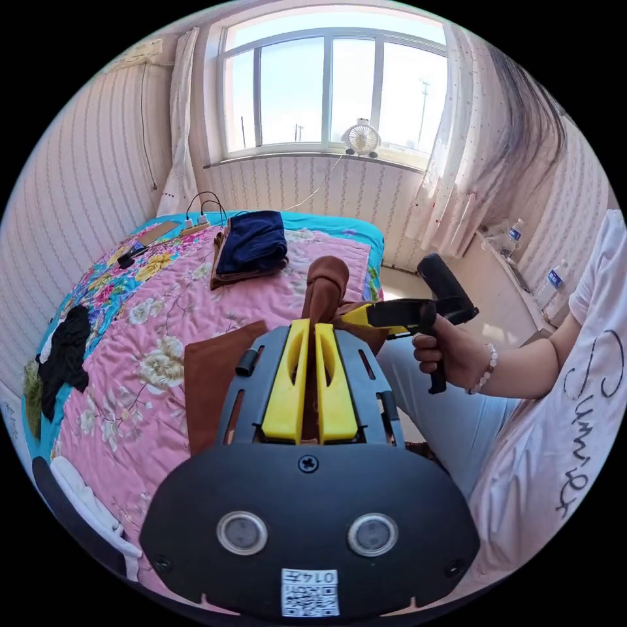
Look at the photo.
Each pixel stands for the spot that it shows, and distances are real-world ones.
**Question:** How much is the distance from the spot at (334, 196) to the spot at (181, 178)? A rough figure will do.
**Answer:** Roughly 1.60 m

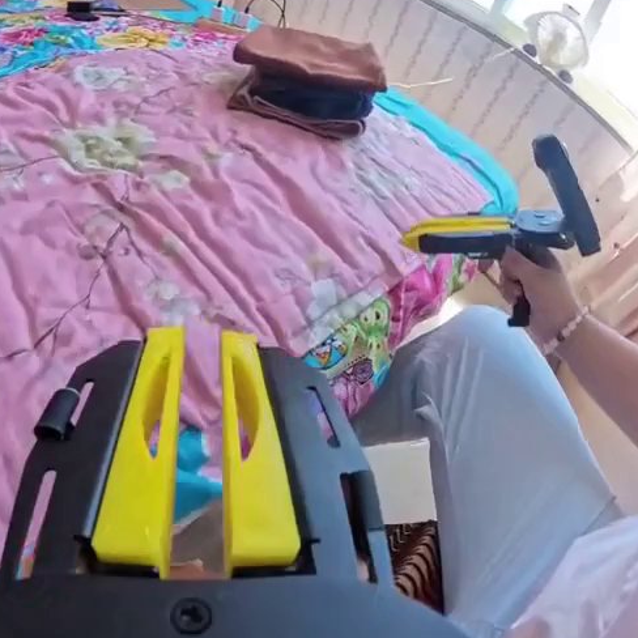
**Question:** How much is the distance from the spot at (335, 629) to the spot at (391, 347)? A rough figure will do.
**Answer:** Roughly 0.56 m

